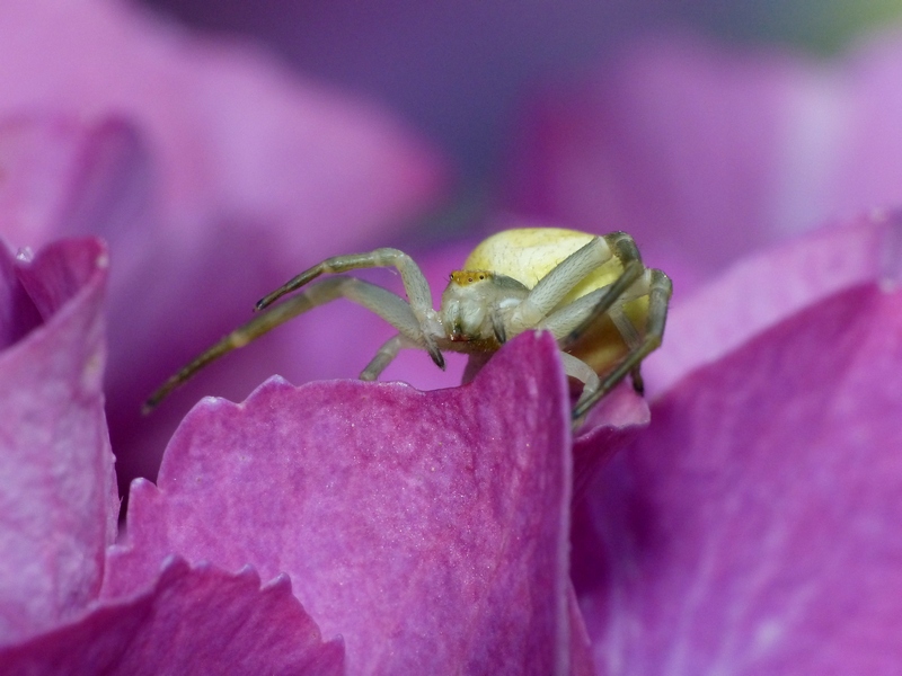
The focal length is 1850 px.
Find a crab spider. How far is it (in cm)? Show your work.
Position in the image: (496, 304)
Opposite edges: (149, 399), (668, 300)
Apparent size = sqrt((668 - 149)^2 + (399 - 300)^2) = 528 px
Actual size: about 1.8 cm
Depth = focal length * actual size / apparent size = 1850 * 1.8 / 528 = 6.3 cm
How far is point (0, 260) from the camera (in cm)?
5.4
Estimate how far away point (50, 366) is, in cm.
4.8
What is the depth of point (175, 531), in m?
0.05
